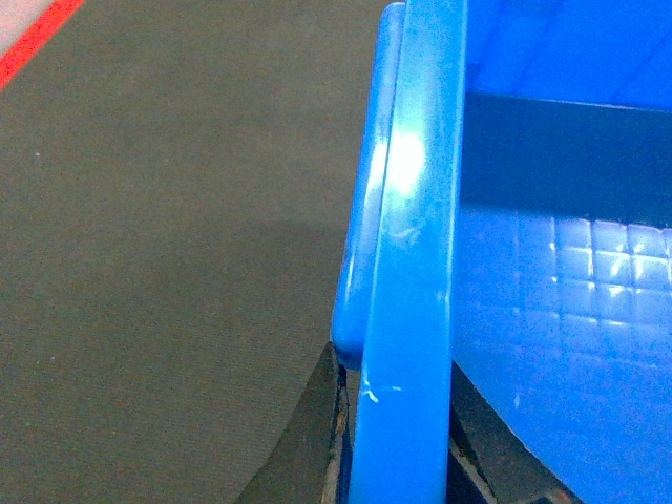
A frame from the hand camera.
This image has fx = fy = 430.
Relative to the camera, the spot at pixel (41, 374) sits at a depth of 32 centimetres.
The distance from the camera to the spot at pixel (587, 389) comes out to 22 centimetres.
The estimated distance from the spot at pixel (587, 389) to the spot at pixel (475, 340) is 6 centimetres.
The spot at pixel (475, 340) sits 23 centimetres from the camera.
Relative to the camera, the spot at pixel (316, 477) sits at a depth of 7 centimetres.
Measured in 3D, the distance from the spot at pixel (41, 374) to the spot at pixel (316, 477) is 34 centimetres.
